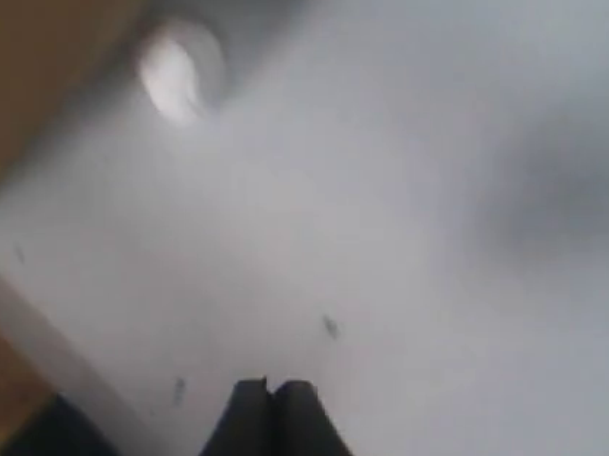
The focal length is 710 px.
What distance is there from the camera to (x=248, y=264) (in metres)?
0.16

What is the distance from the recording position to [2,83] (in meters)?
0.12

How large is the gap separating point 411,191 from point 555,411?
57 millimetres

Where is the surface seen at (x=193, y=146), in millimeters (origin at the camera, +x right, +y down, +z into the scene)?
(-25, -18, 160)

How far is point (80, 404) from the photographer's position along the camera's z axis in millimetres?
148

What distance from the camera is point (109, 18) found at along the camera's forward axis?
0.422 feet

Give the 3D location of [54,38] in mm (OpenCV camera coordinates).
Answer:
(-43, -32, 122)

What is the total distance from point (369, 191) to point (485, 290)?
34mm

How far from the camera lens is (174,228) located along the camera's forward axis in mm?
157

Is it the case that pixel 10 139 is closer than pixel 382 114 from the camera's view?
Yes

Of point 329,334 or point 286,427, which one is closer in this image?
point 286,427

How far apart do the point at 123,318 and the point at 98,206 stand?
25 millimetres

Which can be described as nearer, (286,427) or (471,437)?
(286,427)

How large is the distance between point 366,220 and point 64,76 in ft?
0.23

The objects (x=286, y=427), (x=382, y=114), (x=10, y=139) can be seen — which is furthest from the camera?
(x=382, y=114)

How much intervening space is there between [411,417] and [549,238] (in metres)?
0.05

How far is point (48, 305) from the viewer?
5.95 inches

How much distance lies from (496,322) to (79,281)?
0.09 m

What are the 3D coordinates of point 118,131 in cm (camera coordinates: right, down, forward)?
(-4.2, -2.2, 15.9)

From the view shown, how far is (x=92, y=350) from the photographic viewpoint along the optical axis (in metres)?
0.15

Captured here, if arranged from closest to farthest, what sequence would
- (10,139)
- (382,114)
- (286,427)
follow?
(286,427), (10,139), (382,114)

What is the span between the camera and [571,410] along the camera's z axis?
159 millimetres

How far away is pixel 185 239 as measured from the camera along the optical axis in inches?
6.17
